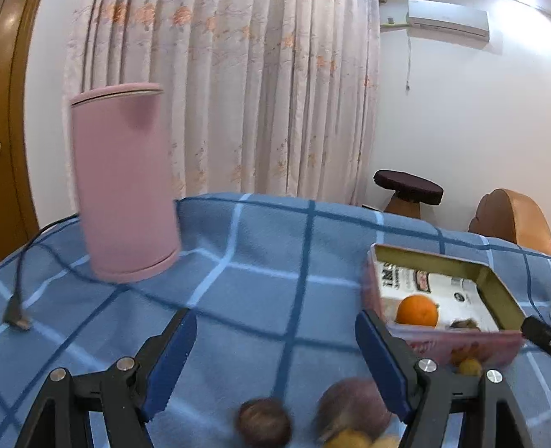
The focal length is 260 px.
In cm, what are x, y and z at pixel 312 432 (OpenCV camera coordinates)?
(2.6, 14.5, 13.5)

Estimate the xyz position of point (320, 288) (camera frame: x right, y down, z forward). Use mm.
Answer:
(54, 76, 295)

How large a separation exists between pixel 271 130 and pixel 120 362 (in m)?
1.371

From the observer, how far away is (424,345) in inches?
6.98

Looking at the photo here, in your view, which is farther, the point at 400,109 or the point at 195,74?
the point at 400,109

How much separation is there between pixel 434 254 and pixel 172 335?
331 millimetres

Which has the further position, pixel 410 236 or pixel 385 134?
pixel 385 134

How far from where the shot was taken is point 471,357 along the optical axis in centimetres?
17.2

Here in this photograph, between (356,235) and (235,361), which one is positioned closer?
(235,361)

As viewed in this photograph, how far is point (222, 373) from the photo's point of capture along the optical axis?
7.01 inches

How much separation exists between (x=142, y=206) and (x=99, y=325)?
13.9 centimetres

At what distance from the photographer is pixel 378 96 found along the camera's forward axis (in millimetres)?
2223

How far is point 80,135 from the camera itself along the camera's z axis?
0.665 ft

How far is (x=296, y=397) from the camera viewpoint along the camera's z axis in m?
0.164

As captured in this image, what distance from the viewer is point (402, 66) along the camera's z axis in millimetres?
1961

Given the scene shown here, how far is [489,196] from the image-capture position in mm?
1373

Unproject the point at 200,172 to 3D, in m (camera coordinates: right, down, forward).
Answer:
(-0.330, -0.232, 1.090)

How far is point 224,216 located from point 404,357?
1.073 feet

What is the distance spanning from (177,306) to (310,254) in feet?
0.605

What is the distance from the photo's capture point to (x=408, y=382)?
0.061 m

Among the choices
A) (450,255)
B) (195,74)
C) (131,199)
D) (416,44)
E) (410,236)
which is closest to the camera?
(131,199)

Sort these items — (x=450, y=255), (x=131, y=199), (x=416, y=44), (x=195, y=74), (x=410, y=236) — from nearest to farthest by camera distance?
(x=131, y=199) < (x=450, y=255) < (x=410, y=236) < (x=195, y=74) < (x=416, y=44)

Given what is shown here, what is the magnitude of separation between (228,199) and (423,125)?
95.48 inches
